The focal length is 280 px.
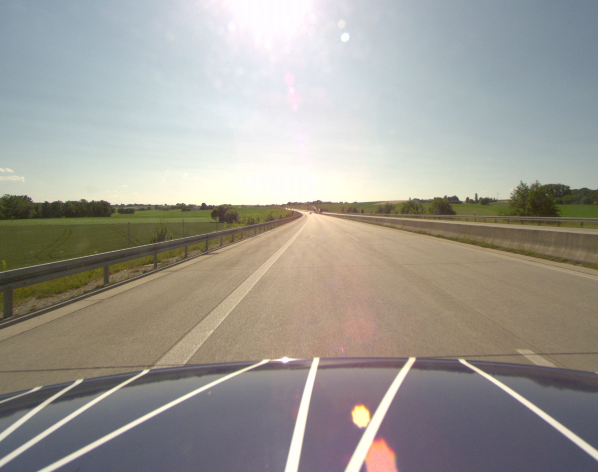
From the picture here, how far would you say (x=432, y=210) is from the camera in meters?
57.2

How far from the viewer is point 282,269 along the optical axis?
8649 millimetres

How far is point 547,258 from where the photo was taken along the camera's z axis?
26.1 feet

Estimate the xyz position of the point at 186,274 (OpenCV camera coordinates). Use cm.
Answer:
(-321, 109, 855)

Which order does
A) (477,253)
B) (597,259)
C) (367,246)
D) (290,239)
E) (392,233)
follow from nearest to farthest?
(597,259), (477,253), (367,246), (290,239), (392,233)

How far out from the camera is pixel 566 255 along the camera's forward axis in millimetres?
7447

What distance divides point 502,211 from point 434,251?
30596mm

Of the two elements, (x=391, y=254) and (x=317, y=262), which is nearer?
(x=317, y=262)

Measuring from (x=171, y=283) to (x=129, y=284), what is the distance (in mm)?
985

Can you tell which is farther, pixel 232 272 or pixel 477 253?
pixel 477 253

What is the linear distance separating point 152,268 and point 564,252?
11.8 meters

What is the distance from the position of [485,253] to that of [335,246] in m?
6.14

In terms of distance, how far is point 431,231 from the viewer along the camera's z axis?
655 inches

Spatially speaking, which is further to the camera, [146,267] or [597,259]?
[146,267]

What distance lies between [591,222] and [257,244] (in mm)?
23293

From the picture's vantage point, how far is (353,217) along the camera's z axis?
173 feet

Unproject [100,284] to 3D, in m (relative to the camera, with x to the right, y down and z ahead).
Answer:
(-5.00, 1.20, 7.66)

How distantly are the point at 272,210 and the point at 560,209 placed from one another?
176 ft

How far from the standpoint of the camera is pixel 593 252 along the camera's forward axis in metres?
6.73

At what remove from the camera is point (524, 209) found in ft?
101

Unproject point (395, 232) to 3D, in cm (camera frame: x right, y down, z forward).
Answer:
(701, -25, 1994)

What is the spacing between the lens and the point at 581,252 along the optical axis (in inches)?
278

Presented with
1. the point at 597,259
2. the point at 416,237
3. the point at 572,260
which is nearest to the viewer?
the point at 597,259
